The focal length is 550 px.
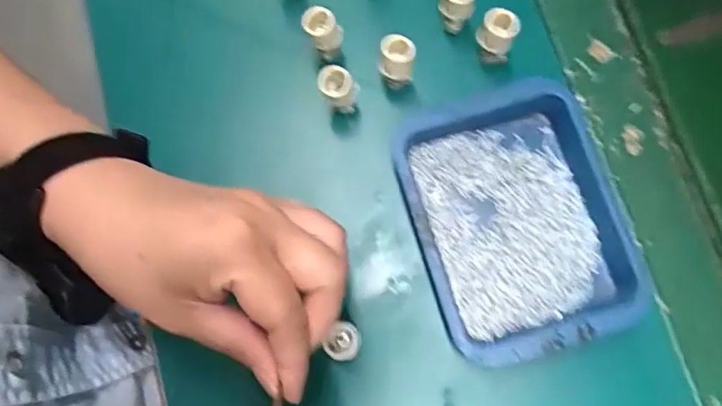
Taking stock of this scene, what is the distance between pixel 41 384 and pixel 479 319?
23.1 centimetres

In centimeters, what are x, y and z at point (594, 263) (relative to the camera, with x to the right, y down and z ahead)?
(14.4, 3.7, 34.0)

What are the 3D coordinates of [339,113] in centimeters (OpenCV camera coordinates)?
(-1.5, -6.0, 36.6)

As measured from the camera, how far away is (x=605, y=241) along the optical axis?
344 millimetres

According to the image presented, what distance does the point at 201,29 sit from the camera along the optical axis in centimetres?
63.2

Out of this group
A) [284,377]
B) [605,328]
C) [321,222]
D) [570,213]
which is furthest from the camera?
[570,213]

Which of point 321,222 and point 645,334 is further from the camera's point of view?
point 645,334

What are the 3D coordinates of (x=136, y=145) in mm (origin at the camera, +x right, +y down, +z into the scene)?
(-118, -30, 290)

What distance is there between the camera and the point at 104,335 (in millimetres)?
329

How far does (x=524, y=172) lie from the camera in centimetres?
35.2

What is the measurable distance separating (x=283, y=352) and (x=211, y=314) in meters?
0.036

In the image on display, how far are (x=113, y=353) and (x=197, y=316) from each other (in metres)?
0.119

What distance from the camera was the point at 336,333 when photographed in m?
0.310

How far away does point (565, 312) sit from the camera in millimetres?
333

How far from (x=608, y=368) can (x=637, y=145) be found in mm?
143

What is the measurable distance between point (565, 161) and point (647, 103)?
74mm

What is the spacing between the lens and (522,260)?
338 millimetres

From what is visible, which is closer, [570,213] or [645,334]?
[645,334]

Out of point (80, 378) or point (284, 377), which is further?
point (80, 378)

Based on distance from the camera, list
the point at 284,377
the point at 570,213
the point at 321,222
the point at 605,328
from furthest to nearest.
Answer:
the point at 570,213 > the point at 605,328 > the point at 321,222 > the point at 284,377

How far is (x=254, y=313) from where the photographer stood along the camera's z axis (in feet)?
0.760

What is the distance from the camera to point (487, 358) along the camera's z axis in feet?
1.024

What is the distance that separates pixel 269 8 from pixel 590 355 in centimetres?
42.0
